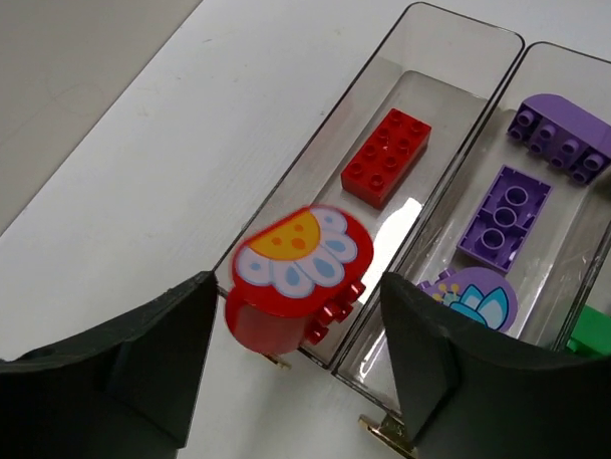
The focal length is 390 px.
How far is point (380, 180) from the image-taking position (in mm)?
256

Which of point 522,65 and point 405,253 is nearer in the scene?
point 405,253

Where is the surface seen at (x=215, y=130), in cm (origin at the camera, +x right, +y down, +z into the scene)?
(-7.2, -7.9, 31.6)

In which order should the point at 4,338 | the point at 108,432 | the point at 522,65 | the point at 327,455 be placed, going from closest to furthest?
the point at 108,432, the point at 327,455, the point at 522,65, the point at 4,338

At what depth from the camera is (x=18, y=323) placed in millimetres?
279

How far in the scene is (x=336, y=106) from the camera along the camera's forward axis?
23.7 centimetres

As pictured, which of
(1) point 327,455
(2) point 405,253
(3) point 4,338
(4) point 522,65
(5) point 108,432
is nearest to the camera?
(5) point 108,432

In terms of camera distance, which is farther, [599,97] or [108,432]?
[599,97]

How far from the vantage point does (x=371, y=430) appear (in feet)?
0.61

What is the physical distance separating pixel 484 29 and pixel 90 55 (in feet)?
0.93

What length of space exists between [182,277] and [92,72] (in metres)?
0.18

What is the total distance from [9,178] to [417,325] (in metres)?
0.32

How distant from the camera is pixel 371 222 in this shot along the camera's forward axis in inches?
10.52

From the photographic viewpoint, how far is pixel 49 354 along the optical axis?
0.07 m

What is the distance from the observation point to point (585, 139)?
0.756 ft

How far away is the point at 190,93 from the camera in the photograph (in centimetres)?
33.3

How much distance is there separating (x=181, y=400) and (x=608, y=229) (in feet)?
0.67

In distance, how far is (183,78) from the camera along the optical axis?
0.34 m

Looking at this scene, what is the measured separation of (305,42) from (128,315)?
301mm

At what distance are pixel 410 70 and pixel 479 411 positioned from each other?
298 millimetres

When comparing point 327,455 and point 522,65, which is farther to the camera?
point 522,65

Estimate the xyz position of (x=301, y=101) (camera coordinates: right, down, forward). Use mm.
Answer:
(-3, -101, 314)

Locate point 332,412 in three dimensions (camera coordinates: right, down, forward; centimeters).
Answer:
(1.6, 10.8, 22.9)
